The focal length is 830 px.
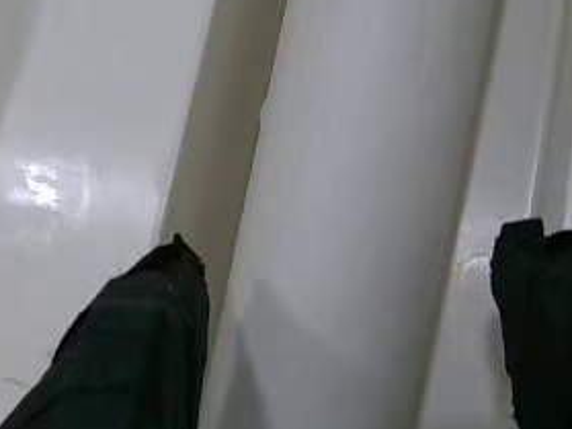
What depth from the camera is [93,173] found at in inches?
6.18

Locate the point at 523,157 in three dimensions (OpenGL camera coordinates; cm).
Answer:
(3.6, 0.9, -12.6)

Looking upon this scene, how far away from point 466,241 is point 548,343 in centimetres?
3.9

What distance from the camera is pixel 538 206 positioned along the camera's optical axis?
0.409ft

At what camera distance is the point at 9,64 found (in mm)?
169

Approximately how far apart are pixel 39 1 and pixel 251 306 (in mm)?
90

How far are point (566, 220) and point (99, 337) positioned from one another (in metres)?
0.07

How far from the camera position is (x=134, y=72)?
0.16m

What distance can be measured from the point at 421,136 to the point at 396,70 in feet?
0.04

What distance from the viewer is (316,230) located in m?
0.12

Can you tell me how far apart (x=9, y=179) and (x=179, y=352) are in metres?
0.09

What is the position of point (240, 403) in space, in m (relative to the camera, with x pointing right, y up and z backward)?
(-0.006, -0.026, -0.115)

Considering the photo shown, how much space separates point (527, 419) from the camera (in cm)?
8.8

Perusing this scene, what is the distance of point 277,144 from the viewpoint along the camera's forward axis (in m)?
0.13

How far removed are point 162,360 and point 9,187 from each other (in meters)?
0.10

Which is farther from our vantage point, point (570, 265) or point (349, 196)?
point (349, 196)

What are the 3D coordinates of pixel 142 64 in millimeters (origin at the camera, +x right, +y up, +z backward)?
(-28, 29, -161)

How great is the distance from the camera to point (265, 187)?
12.7 cm

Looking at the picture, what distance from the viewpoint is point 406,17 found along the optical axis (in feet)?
0.40

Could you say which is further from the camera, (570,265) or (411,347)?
(411,347)
